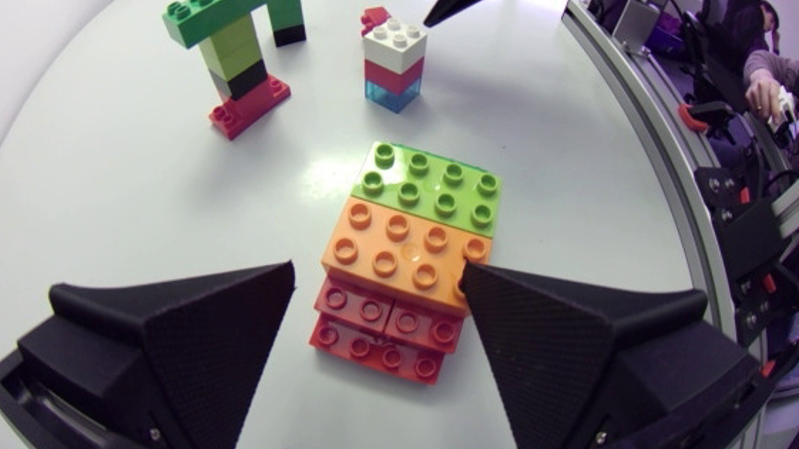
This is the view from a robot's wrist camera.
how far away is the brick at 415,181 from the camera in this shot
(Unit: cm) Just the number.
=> 13.9
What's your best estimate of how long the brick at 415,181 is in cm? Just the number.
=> 6.0
